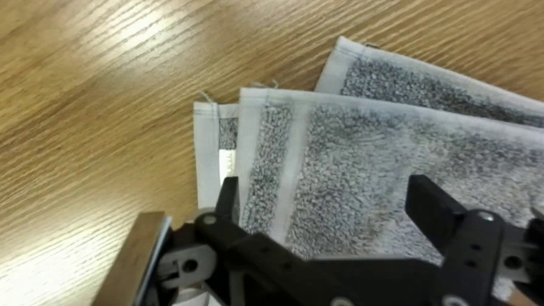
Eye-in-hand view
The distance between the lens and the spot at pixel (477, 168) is 19.0 cm.
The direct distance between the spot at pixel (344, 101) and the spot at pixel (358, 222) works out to 7.9 cm.
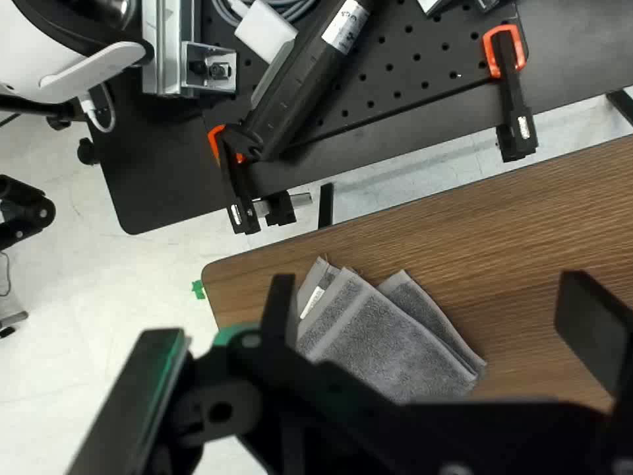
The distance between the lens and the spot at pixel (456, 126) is 44.5 cm.
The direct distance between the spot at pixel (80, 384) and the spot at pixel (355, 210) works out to 109.1 cm.
